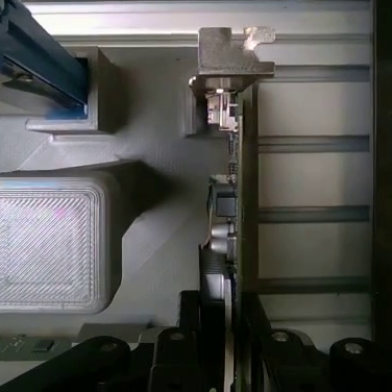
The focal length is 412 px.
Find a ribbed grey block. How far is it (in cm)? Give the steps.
Pixel: (39, 240)
Edge pixels: (47, 172), (47, 313)
Size in pixels = 313 - 172 = 141 px
Physical size ~ 2.8 cm
Depth = focal length * physical size / size in pixels = 412 * 2.8 / 141 = 8.2 cm
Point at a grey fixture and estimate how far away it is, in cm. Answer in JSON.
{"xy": [137, 154], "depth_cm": 22.2}
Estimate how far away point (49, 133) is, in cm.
22.1
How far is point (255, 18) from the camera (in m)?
0.230
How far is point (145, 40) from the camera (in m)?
0.229
